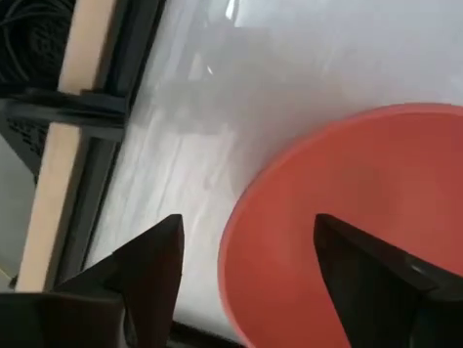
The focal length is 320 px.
the bowl at (451, 211) left or right of hand = Right.
camera-to-bowl at (451, 211) distance = 17.8 cm.
